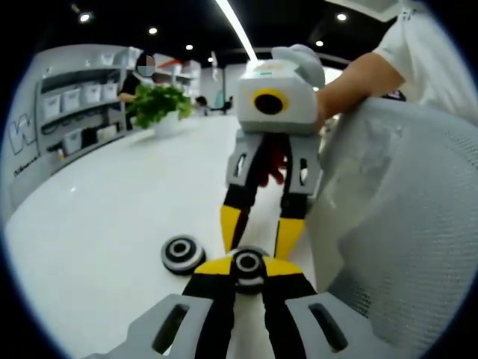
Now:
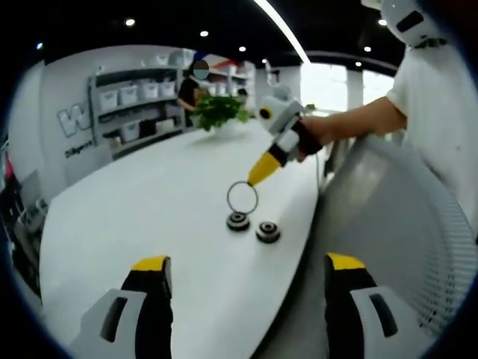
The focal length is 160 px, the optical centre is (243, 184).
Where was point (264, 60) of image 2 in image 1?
[210, 59]
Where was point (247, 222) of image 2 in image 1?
[200, 257]
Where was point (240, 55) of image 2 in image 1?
[186, 54]
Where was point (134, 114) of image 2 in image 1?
[77, 122]
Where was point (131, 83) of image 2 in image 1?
[76, 87]
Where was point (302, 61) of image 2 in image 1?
[249, 58]
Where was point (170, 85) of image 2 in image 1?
[113, 87]
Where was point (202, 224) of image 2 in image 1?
[127, 263]
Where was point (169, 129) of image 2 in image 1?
[111, 136]
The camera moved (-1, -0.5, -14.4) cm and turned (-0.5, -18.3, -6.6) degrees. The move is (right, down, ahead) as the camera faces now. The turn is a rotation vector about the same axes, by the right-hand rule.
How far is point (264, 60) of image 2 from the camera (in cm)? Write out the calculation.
In image 1: (210, 59)
Lens distortion: too large to triangulate
Depth ≈ 406.7 cm
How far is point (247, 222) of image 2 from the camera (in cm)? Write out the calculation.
In image 1: (200, 257)
Lens distortion: too large to triangulate
Depth ≈ 28.5 cm
